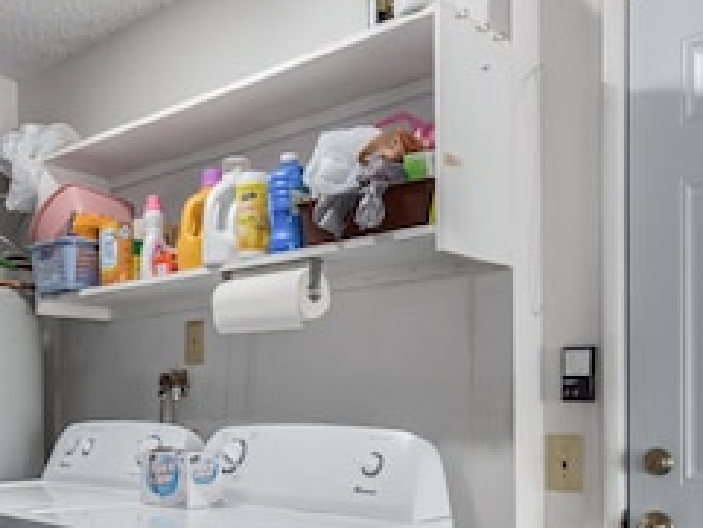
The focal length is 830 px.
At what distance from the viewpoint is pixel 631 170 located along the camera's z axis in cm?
200

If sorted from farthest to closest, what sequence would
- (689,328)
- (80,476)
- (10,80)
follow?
1. (10,80)
2. (80,476)
3. (689,328)

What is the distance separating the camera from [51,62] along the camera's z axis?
10.5 ft

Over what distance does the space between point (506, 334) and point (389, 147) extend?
1.64 feet

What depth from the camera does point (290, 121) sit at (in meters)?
2.38

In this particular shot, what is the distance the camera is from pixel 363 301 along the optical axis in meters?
2.20

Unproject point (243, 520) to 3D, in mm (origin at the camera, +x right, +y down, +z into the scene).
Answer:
(-231, 545, 1688)

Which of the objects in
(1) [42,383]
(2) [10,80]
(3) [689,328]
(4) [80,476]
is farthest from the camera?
(2) [10,80]

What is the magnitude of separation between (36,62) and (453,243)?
2.15 meters

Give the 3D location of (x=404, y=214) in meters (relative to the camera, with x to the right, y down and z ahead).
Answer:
(0.10, -0.09, 1.79)

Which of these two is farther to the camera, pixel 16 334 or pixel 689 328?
pixel 16 334

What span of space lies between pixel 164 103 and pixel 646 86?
1491mm

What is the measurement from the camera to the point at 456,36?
184 cm

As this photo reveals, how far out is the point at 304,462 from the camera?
1.87 metres

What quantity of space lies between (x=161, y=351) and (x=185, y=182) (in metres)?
0.54

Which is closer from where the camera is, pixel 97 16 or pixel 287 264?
pixel 287 264

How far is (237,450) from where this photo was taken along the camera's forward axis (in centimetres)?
201

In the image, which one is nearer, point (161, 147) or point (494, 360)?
point (494, 360)

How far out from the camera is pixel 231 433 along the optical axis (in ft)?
6.73

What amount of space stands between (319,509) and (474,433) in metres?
0.41

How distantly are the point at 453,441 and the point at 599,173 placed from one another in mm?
693

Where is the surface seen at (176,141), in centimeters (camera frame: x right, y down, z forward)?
(-53, -35, 250)

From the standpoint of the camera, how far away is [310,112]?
2322mm
